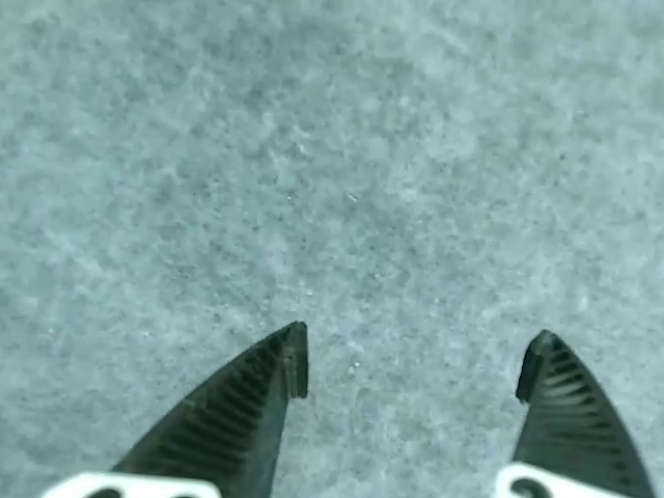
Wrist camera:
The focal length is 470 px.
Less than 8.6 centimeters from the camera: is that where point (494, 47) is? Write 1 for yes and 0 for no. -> 0
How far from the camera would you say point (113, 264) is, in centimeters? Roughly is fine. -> 13 centimeters.
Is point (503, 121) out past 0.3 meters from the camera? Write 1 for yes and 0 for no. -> 0
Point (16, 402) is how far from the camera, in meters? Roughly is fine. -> 0.13 meters.
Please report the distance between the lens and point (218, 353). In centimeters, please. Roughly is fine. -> 13 centimeters.
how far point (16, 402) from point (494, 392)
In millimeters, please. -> 138 millimeters.
